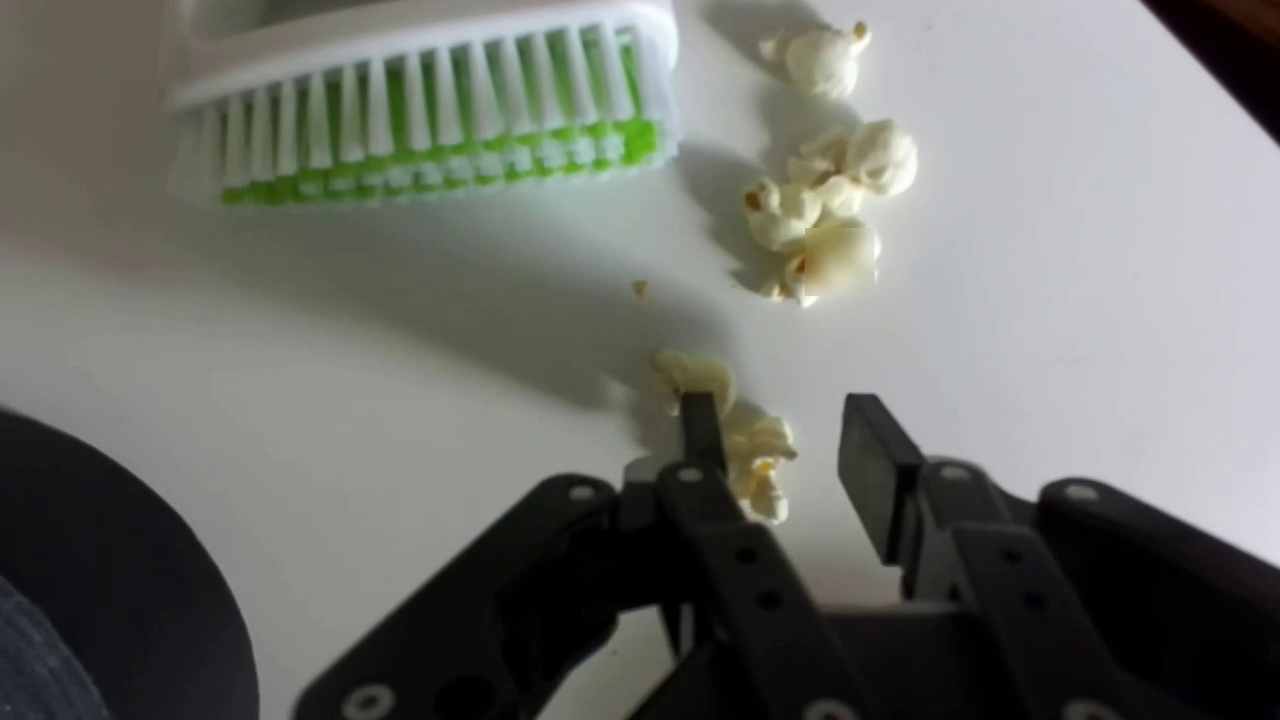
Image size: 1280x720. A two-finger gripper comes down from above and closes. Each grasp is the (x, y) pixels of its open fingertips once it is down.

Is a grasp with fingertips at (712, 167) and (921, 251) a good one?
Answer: Yes

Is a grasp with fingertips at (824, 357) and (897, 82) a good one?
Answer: Yes

